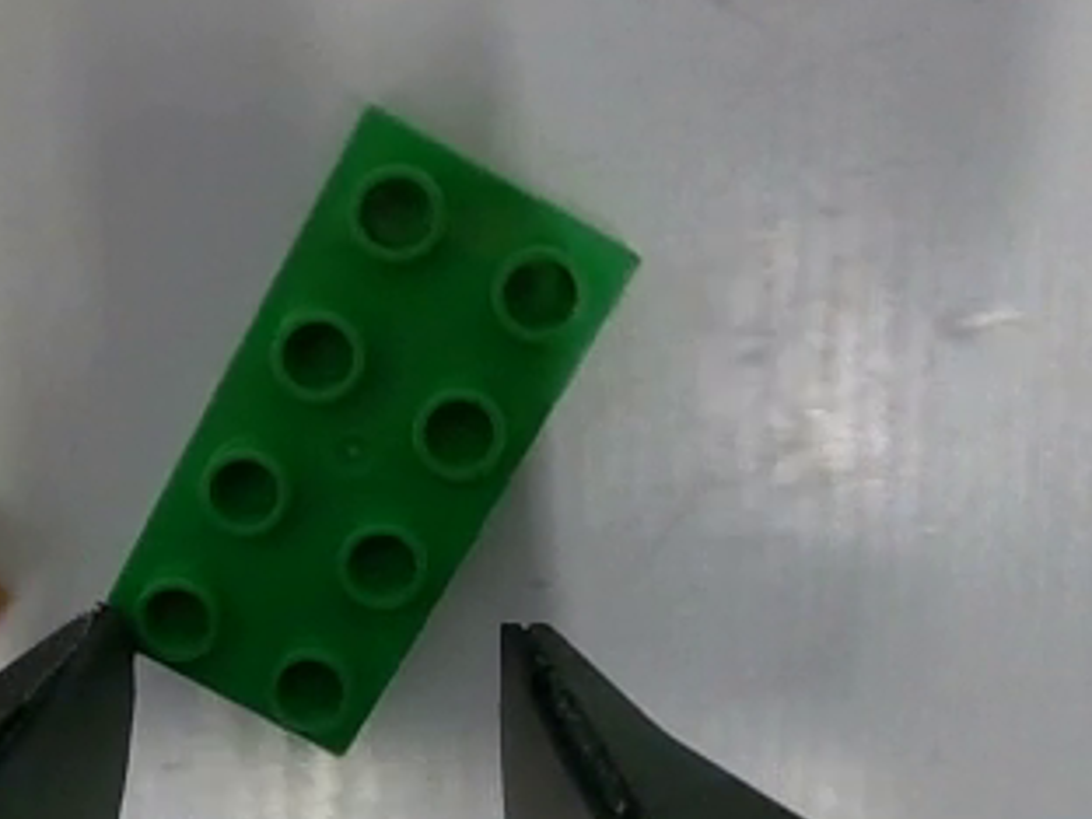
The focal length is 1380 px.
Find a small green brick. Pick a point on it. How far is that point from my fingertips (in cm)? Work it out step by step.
Where the fingertips would meet: at (311, 651), depth ≈ 14.9 cm
Small green brick: at (428, 320), depth ≈ 13.8 cm
Ahead = object depth − fingertip depth = 13.8 − 14.9 = -1.1 cm
Right of the fingertips ≈ 1.2 cm
Down from the fingertips ≈ -3.5 cm
Straight-line distance = √(ahead² + right² + down²) = √((-1.1)² + 1.2² + (-3.5)²) = 3.9 cm
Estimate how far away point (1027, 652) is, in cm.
15.4
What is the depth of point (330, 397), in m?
0.137
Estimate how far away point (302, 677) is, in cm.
14.7
